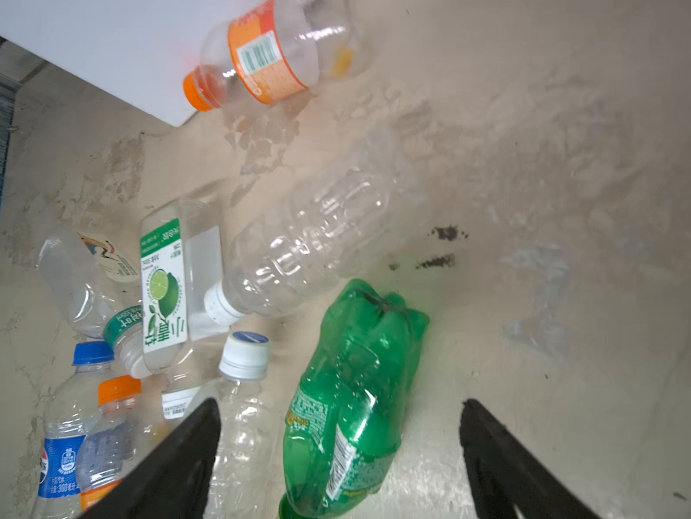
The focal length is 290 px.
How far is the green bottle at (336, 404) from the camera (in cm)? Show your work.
Actual span: about 6.3 cm
Endpoints: (297, 389), (401, 429)
Apparent span = sqrt((401 - 297)^2 + (429 - 389)^2) = 111 px
Distance from the camera = focal length * actual span / apparent span = 290 * 6.3 / 111 = 16.5 cm
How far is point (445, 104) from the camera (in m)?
0.194
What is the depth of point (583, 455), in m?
0.142
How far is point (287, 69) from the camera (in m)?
0.203
